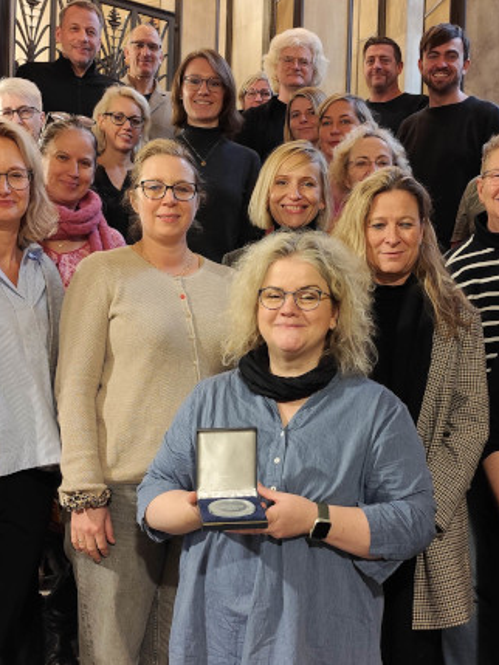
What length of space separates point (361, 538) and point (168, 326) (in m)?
0.73

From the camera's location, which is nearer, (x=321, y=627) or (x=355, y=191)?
(x=321, y=627)

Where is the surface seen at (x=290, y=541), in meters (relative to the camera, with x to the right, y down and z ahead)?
(0.07, 0.37, 1.77)

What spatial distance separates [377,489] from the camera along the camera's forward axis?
72.0 inches

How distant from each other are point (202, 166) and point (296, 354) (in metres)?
1.56

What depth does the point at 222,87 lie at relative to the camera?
3500 millimetres

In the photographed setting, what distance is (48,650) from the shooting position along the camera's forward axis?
2.97m

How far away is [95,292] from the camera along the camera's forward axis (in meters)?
2.24

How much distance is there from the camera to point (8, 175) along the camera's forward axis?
2.31 metres

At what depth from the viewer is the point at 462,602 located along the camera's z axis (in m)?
2.13

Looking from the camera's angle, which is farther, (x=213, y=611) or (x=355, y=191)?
(x=355, y=191)

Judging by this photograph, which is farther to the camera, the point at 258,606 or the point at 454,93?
the point at 454,93

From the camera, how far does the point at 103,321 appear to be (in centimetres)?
224

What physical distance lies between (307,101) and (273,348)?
6.79 feet

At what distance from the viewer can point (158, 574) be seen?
7.40 ft

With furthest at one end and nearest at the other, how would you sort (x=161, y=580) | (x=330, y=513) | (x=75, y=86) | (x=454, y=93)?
(x=75, y=86)
(x=454, y=93)
(x=161, y=580)
(x=330, y=513)

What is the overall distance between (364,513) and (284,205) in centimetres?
105

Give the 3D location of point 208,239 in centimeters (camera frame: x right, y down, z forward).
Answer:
(-13, -30, 329)

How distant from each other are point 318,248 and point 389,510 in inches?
19.5

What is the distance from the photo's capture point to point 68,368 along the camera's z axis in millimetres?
2219

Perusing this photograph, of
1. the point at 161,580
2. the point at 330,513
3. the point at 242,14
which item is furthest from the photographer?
the point at 242,14

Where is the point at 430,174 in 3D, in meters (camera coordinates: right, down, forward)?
(0.69, -0.60, 3.90)

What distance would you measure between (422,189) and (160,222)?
60 cm
